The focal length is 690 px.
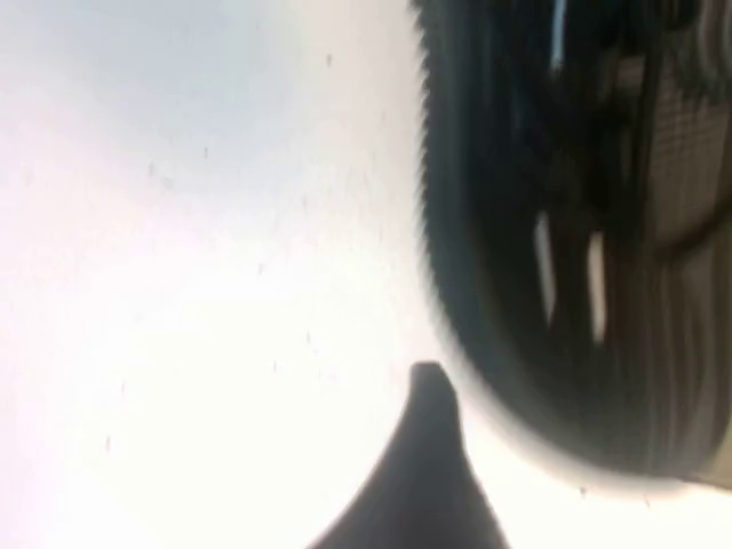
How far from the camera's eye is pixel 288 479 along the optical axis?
37.4 centimetres

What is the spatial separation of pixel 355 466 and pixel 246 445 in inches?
2.44

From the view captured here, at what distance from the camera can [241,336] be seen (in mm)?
382

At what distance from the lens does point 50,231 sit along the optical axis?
14.41 inches

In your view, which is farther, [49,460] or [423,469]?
[49,460]

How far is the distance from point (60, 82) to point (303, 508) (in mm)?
267

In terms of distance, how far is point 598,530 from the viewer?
418 millimetres

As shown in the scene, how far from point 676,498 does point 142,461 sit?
1.063 ft

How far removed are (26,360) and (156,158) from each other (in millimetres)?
127

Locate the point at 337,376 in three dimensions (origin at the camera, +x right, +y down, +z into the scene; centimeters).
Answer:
(-1.0, 5.4, 39.2)

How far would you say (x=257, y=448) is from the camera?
0.373 metres

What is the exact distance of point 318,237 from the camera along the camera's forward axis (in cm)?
40.4

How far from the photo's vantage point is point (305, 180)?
40.8 centimetres

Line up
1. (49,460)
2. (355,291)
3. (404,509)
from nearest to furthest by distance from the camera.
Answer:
(404,509)
(49,460)
(355,291)

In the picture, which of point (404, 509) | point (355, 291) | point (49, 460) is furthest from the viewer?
point (355, 291)

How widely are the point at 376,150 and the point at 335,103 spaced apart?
0.038 metres

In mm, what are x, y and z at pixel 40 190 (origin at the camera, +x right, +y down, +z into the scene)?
(-167, -49, 368)

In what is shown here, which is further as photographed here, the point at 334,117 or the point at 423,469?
the point at 334,117

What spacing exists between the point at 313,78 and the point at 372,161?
62 millimetres

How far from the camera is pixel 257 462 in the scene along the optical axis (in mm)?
372

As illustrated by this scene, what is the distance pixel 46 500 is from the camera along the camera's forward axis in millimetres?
343

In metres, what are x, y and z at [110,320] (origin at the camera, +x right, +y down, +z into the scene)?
(-0.130, 0.020, 0.366)
